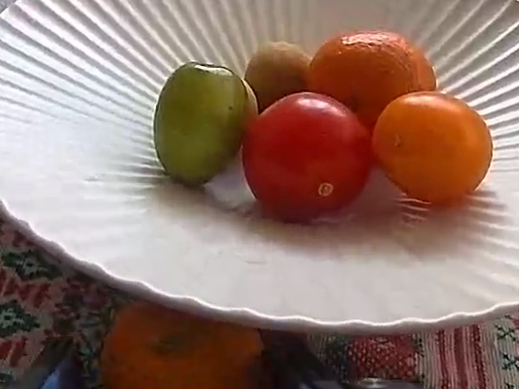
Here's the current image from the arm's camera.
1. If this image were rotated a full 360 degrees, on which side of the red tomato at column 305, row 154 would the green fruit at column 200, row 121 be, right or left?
left
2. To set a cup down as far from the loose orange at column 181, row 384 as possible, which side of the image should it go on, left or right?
right
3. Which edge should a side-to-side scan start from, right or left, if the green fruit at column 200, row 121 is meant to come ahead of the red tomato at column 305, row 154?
left
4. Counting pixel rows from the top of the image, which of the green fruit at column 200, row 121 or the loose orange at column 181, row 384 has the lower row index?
the green fruit
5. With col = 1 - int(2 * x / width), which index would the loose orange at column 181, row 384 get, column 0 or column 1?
column 1
